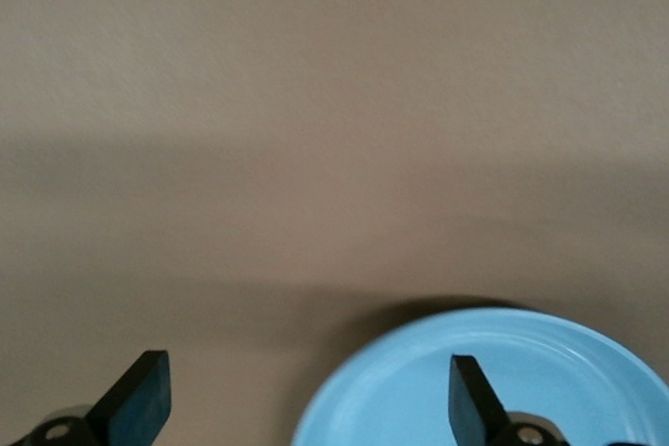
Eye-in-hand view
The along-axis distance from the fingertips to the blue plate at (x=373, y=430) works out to 0.08 metres.
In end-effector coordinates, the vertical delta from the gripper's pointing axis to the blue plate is 0.07 metres down.
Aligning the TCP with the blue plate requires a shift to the right.
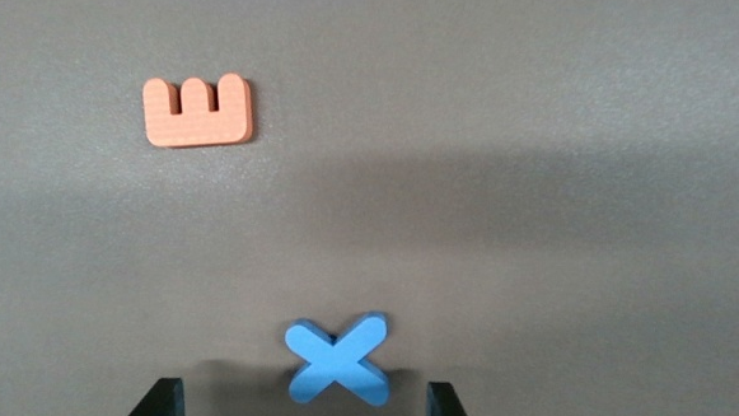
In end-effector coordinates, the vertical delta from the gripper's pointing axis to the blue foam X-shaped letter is 0.02 metres up.
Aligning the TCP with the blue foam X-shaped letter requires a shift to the right.
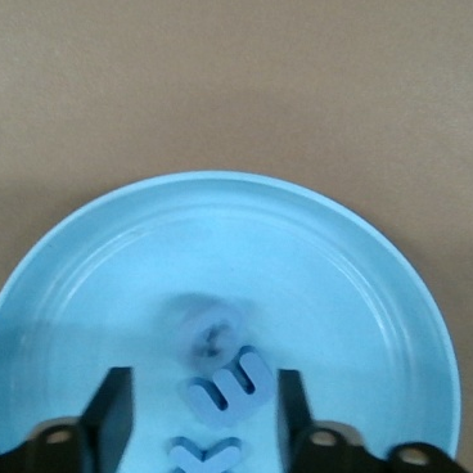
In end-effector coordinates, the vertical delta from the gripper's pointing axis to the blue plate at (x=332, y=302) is 0.02 metres up.
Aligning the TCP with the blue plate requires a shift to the right.
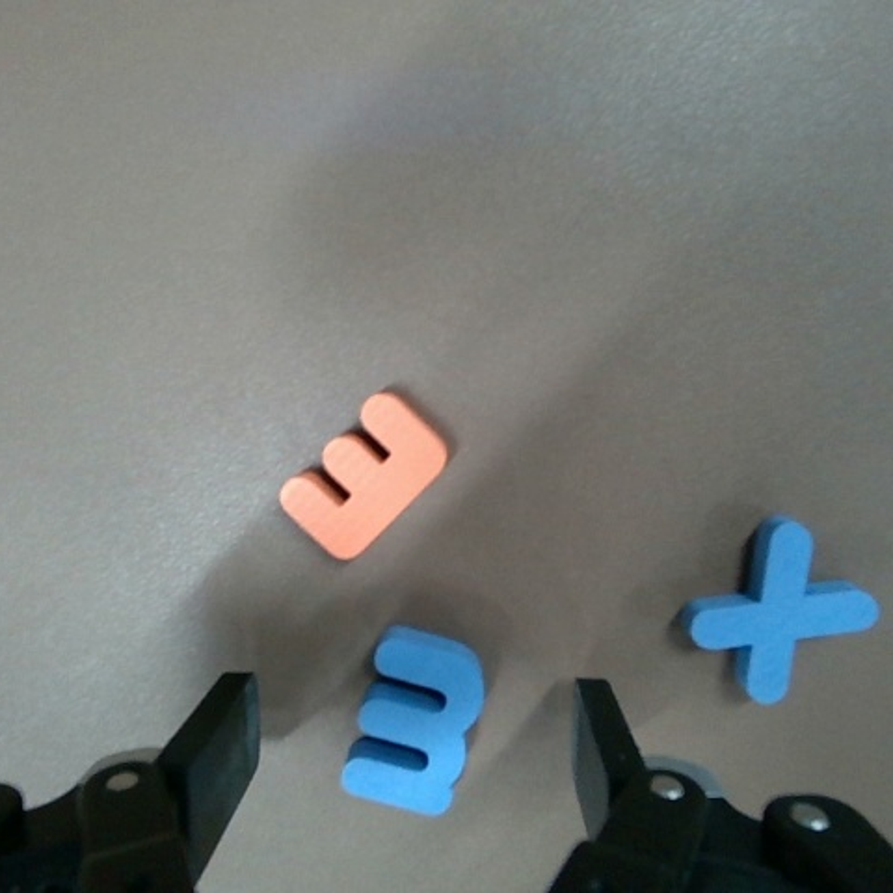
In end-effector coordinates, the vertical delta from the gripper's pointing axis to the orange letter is 0.06 metres up.
